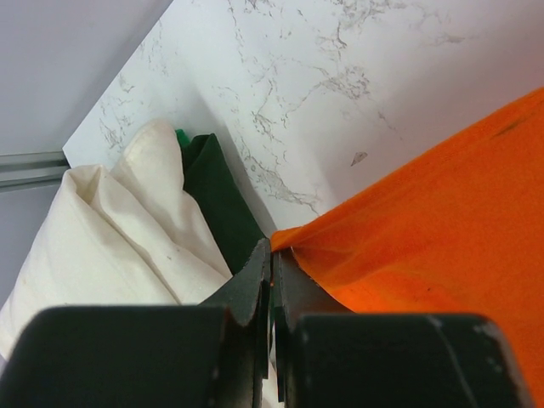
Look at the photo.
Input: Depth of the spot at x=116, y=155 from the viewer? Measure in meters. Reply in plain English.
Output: Close to 0.321 meters.
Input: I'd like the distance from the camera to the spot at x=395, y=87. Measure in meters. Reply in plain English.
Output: Around 0.183 meters.
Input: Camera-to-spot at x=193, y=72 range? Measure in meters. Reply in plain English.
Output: The depth is 0.253 meters.
